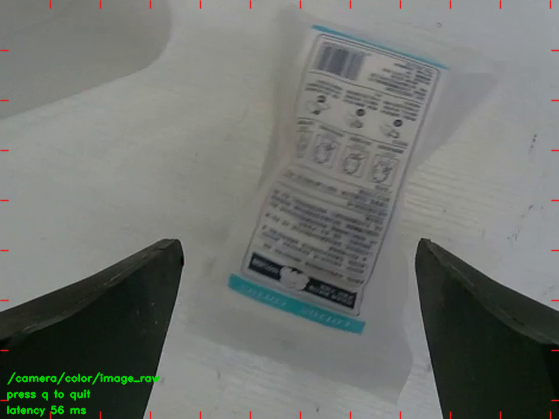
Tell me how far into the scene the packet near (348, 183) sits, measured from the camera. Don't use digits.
Seven inches.
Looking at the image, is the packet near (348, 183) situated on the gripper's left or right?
Right.
